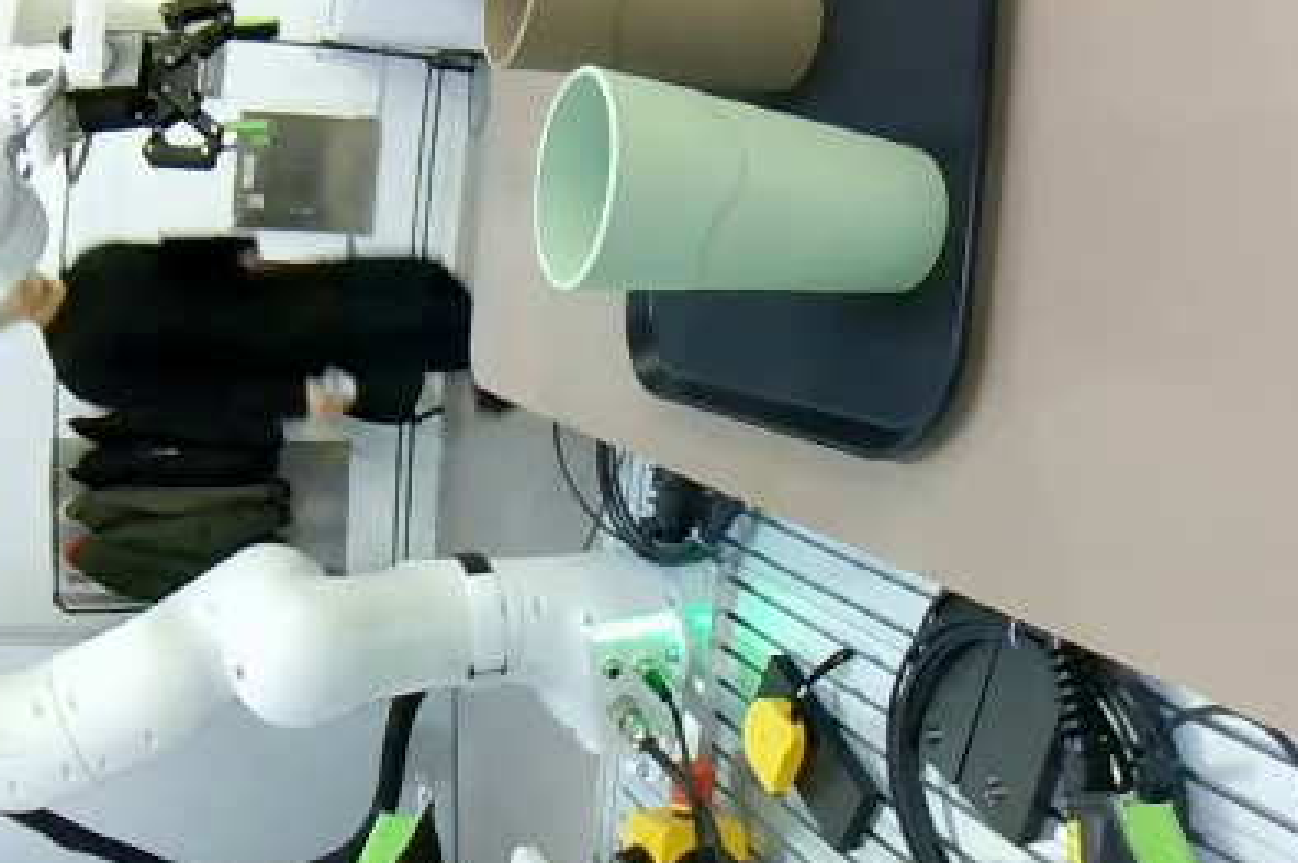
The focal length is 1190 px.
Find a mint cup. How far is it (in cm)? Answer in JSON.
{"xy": [667, 186], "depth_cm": 42.0}
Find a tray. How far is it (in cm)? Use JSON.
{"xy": [851, 373], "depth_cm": 56.3}
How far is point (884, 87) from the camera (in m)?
0.533
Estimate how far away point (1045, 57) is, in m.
0.437
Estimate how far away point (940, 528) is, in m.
0.505
